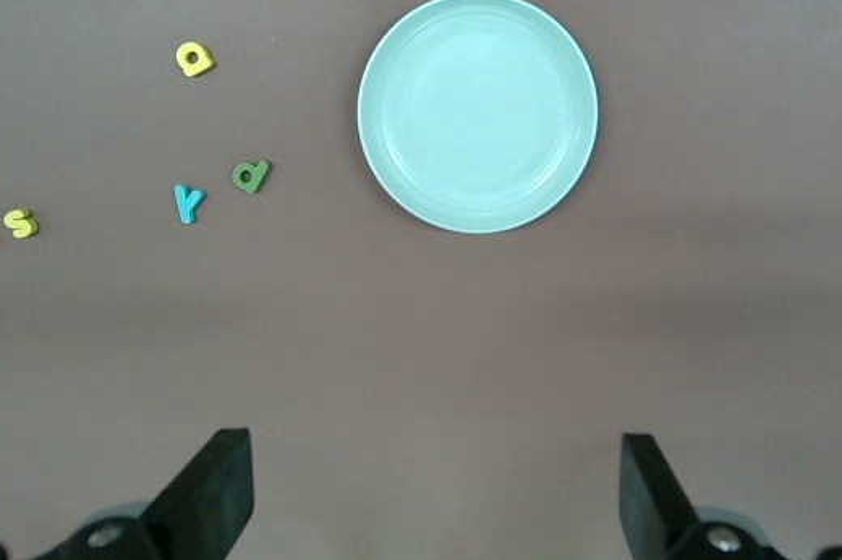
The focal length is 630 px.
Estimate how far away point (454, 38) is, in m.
0.521
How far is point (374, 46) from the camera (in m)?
0.528
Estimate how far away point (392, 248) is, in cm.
57.1
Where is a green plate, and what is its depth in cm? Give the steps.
Pixel: (480, 114)
Opposite edges: (357, 113), (598, 113)
Size in pixels = 598 - 357 = 241 px
True size ≈ 20.0 cm
Distance from the camera = focal length · true size / size in pixels = 630 · 20.0 / 241 = 52.3 cm
